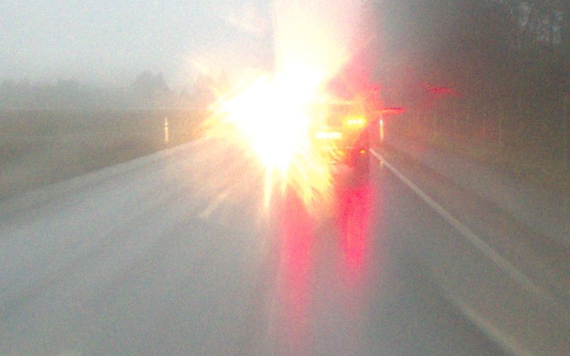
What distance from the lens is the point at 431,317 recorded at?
312 inches

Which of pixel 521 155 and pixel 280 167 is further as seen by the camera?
pixel 521 155

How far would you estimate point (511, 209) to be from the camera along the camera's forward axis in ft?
57.8

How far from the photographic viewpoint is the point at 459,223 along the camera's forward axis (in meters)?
14.6

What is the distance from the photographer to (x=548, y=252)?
12.1 meters

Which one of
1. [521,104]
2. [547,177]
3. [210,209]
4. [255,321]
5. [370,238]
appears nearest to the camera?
[255,321]

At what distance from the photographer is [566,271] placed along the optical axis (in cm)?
1070

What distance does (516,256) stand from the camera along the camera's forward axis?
39.7 ft

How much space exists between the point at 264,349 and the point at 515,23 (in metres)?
33.4

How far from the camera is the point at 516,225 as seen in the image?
15.2 m

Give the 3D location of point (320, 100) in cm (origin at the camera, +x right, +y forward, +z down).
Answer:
(70, 2181, -147)

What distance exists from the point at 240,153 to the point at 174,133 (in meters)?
22.5

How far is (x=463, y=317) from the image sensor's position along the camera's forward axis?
798 cm

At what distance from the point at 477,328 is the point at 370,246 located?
46.2 ft

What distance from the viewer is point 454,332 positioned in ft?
24.5

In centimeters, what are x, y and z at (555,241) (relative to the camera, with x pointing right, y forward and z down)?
(337, 1355, 76)

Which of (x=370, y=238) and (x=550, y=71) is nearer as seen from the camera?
(x=370, y=238)

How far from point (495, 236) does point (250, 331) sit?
621cm

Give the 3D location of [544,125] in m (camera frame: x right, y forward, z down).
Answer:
(8.44, 35.07, -1.60)

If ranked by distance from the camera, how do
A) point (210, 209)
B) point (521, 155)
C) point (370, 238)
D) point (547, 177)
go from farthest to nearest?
point (521, 155)
point (547, 177)
point (370, 238)
point (210, 209)

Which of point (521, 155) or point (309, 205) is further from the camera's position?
point (521, 155)

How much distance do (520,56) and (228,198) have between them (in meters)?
26.3

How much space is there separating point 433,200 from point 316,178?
4618 mm
